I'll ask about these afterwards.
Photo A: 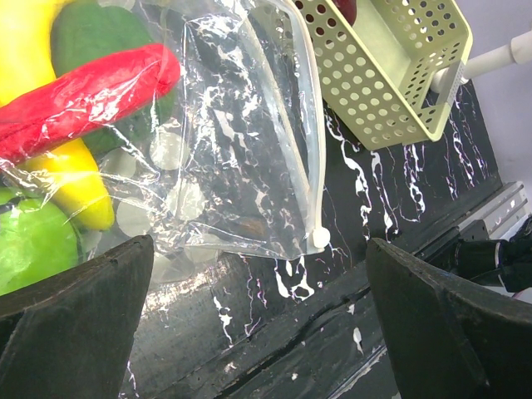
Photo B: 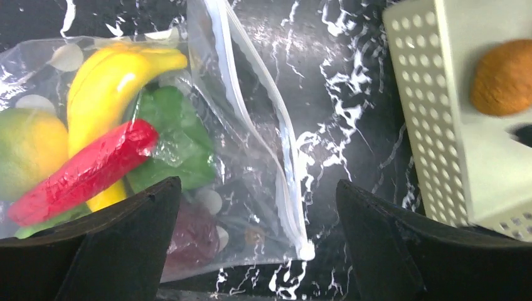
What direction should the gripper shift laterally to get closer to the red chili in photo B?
left
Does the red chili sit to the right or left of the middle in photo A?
left
